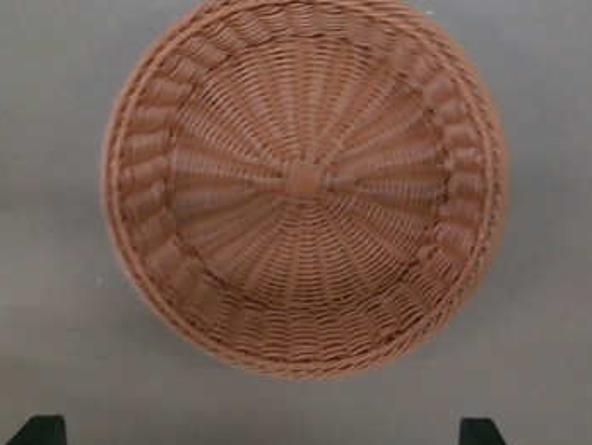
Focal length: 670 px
* **the point at (149,249) depth (cm):** 51.3
* **farther one between the point at (367,375) and the point at (337,35):** point at (367,375)
* **viewer distance to the point at (534,23) (cm):** 49.6
* **the point at (442,274) depth from viewpoint (cm):** 50.4
* **the point at (442,274) → the point at (72,137) length (cm):** 31.1
* **the point at (534,23)–the point at (122,40) distance (cm):** 31.6
* **distance between the point at (367,375) and the point at (337,35) (cm):** 28.4
